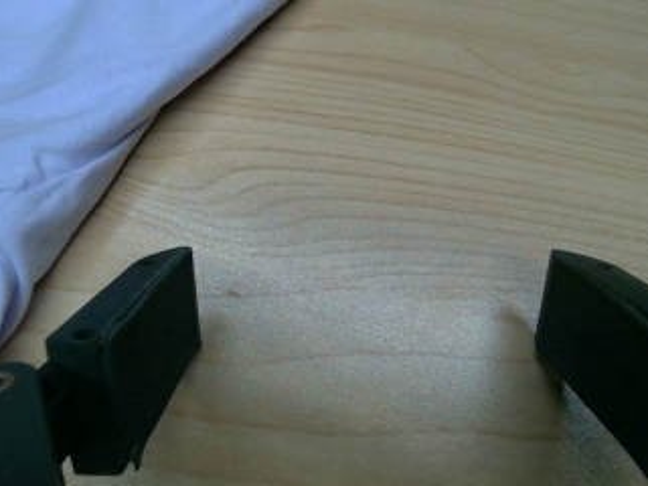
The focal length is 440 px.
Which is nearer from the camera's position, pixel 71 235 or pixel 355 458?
pixel 355 458

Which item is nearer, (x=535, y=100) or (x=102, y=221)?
(x=102, y=221)

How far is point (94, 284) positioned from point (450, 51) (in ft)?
0.431

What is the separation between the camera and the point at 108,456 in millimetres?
62

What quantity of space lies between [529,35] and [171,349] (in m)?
0.155

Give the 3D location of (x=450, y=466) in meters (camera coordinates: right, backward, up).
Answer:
(0.026, -0.089, -0.046)

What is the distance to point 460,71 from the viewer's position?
0.144 m

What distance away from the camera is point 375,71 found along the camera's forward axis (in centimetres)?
14.4

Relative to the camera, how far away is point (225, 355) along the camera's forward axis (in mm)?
100

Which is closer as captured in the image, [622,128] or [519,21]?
[622,128]

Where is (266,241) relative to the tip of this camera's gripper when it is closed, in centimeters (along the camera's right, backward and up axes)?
(-2.5, -0.1, 0.9)

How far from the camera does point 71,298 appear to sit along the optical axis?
0.349 ft

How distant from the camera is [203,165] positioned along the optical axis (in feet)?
0.412

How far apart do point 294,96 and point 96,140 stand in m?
0.059

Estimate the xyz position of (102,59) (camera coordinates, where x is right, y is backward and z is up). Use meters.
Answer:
(-0.063, -0.125, 0.052)

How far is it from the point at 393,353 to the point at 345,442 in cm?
2.2

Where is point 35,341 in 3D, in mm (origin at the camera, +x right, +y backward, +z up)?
(-67, -101, -23)

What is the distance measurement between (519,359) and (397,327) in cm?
2.8

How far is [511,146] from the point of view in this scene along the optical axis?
0.422ft

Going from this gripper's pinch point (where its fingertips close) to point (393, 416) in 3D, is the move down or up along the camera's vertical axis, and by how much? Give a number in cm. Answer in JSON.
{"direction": "down", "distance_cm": 2.8}

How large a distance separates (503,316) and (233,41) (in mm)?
112

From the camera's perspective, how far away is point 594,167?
0.125 m

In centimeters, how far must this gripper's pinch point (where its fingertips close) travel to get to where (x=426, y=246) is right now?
1.8

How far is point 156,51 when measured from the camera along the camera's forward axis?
4.96 inches

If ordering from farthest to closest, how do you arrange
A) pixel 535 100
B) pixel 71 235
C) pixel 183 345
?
1. pixel 535 100
2. pixel 71 235
3. pixel 183 345

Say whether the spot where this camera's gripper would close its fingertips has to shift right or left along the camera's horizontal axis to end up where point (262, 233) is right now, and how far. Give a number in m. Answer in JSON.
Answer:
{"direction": "left", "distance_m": 0.026}

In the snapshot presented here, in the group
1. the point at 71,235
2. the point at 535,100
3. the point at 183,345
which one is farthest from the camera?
the point at 535,100
